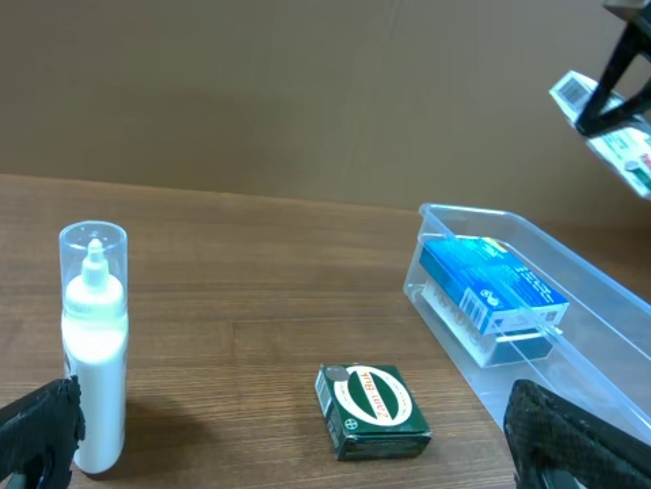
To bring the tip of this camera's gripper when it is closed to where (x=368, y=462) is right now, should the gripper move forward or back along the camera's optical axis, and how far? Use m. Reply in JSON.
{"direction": "forward", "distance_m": 0.197}

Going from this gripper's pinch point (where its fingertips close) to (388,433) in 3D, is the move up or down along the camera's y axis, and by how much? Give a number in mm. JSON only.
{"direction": "down", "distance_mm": 88}

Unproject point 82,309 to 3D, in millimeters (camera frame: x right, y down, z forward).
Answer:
(-108, 29, 188)

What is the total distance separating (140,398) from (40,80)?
40.2 cm

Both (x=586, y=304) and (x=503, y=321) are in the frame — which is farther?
(x=586, y=304)

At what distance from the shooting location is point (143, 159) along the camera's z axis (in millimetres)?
560

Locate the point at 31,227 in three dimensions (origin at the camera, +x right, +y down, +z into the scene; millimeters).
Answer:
(-304, -18, 433)

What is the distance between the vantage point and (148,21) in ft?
1.57

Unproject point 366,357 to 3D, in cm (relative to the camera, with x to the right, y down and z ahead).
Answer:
(3.5, 9.8, 38.3)

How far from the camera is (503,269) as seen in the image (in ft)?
1.37

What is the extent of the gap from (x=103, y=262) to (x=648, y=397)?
0.41 m

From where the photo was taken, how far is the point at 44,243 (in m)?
0.42

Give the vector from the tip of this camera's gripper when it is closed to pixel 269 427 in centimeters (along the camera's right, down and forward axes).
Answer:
(-3.1, 9.0, 20.2)

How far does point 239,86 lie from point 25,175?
29.2 centimetres

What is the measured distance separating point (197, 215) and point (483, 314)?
0.35 metres

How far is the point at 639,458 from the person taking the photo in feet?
0.21

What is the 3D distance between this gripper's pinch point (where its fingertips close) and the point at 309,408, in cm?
24.1

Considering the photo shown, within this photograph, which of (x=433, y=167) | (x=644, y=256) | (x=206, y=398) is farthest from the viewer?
(x=644, y=256)

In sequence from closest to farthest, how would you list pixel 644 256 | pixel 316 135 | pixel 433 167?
1. pixel 316 135
2. pixel 433 167
3. pixel 644 256

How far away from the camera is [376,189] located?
2.237 feet

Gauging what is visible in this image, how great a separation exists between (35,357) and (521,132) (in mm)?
691

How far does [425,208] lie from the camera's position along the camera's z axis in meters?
0.45

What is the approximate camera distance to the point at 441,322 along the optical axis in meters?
0.43

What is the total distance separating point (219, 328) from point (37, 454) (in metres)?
0.30

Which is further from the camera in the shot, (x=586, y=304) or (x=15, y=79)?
(x=15, y=79)

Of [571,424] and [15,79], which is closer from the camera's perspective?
[571,424]

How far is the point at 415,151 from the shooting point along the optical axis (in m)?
0.67
